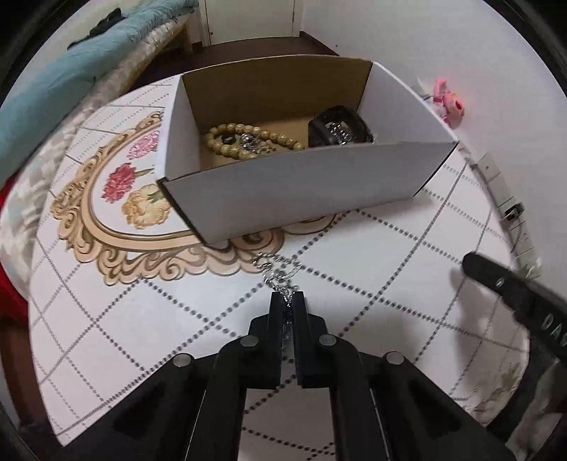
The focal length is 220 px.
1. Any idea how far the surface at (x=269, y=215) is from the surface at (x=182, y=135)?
7.8 centimetres
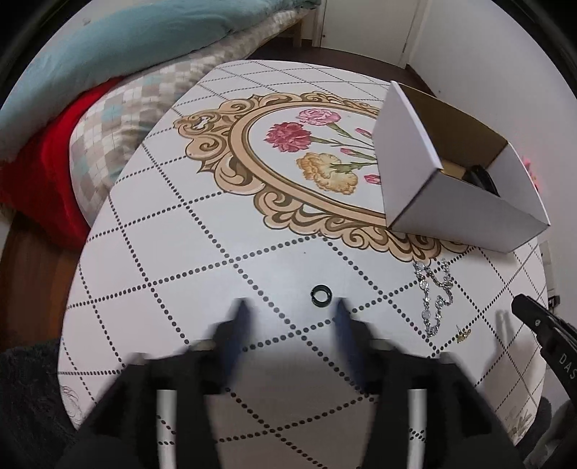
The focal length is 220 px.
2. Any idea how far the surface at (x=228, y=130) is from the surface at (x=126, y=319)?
19.4 centimetres
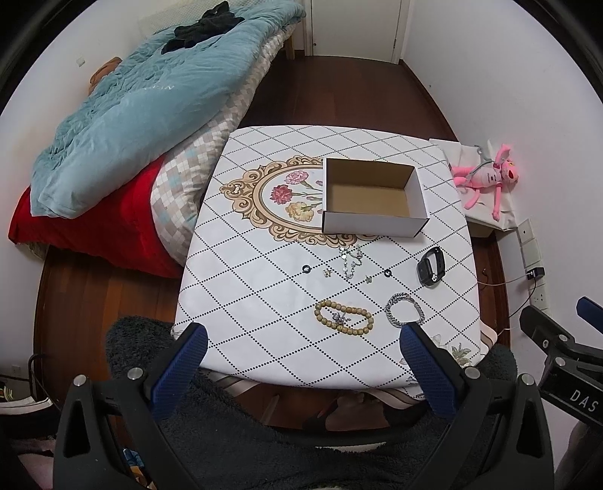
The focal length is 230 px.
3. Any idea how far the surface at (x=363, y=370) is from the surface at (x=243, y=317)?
21.1 centimetres
